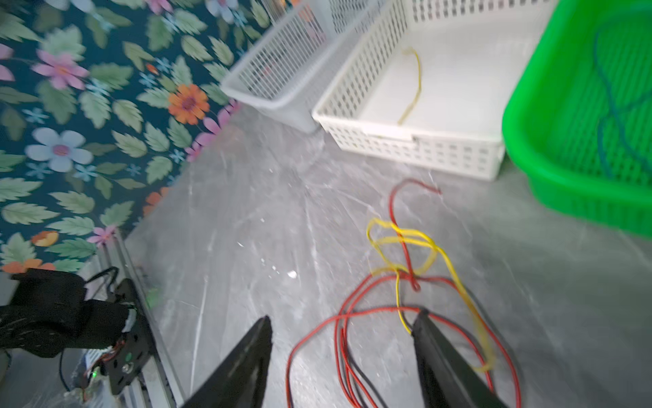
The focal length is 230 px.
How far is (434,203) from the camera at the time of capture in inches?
11.09

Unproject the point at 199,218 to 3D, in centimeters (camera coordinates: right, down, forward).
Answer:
(-28.4, 3.9, 47.1)

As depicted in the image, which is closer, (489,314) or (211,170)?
(489,314)

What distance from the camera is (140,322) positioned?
14.94 inches

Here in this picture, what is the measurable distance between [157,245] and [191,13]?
550mm

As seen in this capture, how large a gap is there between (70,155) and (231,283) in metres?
0.506

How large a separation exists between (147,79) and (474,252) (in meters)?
0.768

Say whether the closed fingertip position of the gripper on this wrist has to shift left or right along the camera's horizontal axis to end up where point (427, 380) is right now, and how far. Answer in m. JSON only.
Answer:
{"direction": "right", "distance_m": 0.030}

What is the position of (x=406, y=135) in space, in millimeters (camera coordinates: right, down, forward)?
(78, -66, 257)

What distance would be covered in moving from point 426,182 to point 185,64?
26.99 inches

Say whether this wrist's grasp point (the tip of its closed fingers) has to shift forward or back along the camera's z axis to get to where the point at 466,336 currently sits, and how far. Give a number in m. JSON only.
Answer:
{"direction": "forward", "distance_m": 0.111}

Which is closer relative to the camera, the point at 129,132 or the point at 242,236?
the point at 242,236

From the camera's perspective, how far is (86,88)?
498mm

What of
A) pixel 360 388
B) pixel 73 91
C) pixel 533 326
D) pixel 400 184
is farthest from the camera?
pixel 73 91

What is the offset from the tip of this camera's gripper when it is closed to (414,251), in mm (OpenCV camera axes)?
(89, 6, 169)

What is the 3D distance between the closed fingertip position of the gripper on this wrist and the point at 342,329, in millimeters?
180

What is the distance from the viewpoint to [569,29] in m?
0.217

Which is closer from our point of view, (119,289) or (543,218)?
(543,218)

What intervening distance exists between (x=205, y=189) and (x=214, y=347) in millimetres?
321

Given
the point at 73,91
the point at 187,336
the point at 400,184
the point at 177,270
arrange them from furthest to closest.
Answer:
1. the point at 73,91
2. the point at 177,270
3. the point at 187,336
4. the point at 400,184

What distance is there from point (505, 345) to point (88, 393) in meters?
0.552

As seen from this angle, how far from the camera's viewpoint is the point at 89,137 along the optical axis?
52.2 centimetres

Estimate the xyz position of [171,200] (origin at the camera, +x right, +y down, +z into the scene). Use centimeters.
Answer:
(-40.2, 0.3, 55.6)

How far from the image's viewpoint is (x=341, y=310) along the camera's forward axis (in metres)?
0.265

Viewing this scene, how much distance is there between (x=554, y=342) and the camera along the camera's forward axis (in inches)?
7.26

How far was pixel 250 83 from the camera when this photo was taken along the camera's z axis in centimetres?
52.8

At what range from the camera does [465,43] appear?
15.30 inches
